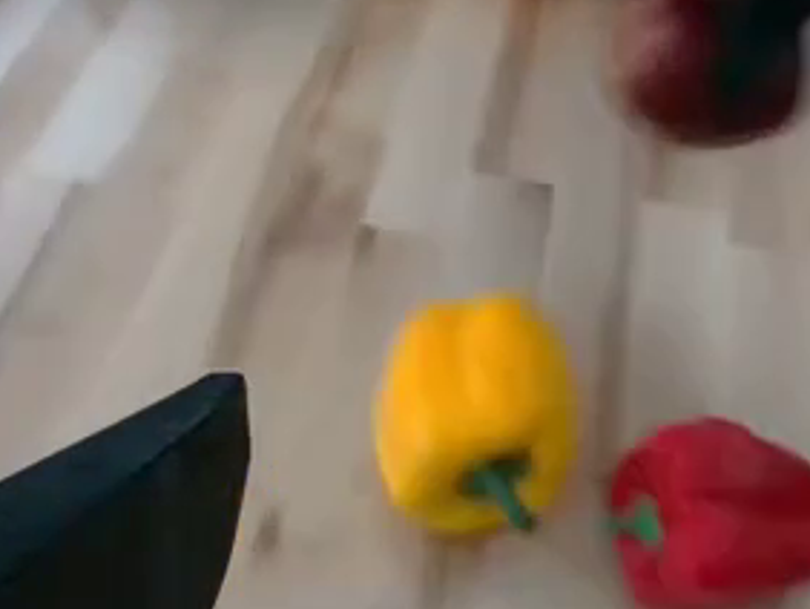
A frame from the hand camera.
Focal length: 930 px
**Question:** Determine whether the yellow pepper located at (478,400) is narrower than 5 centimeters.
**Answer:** No

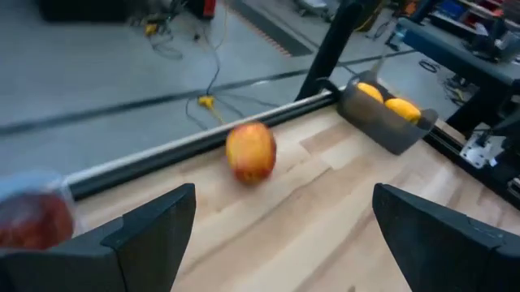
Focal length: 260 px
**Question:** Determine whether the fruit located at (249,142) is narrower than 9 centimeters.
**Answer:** Yes

